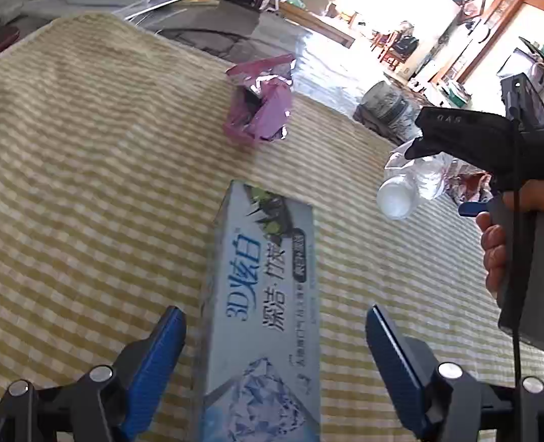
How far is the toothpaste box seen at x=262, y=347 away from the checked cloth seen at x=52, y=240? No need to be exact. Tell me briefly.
Around 119 mm, point to point.
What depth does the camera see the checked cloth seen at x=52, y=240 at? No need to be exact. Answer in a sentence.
The camera is 132 mm from the checked cloth seen at x=52, y=240.
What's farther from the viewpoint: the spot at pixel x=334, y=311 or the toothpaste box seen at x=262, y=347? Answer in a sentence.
I think the spot at pixel x=334, y=311.
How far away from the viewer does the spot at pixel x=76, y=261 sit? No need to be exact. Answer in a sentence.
The camera is 133 mm from the spot at pixel x=76, y=261.
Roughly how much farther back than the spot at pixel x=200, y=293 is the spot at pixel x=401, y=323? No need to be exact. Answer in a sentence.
It's 43 mm deeper.
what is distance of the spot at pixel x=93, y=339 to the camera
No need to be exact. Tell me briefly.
116 mm.
